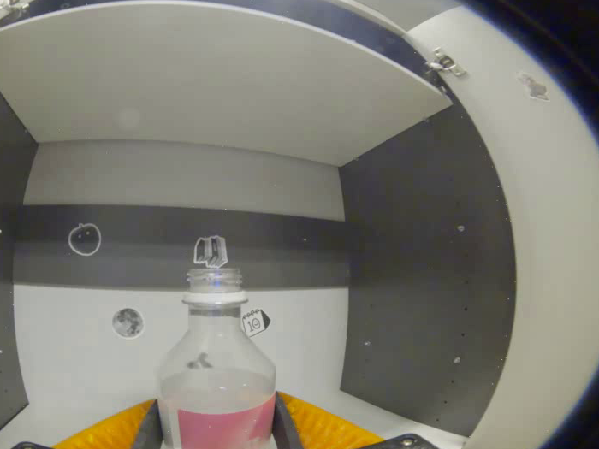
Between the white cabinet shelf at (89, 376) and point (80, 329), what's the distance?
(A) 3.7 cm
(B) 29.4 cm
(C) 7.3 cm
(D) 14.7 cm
(C) 7.3 cm
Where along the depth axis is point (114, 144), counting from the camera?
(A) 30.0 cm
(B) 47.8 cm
(A) 30.0 cm
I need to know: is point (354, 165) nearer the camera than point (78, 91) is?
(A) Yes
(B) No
(B) No
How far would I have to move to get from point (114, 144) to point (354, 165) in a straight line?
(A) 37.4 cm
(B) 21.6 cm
(A) 37.4 cm
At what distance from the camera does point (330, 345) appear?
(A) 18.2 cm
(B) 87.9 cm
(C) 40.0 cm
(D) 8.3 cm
(C) 40.0 cm
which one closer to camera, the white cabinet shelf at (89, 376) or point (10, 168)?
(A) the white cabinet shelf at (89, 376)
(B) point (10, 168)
(B) point (10, 168)
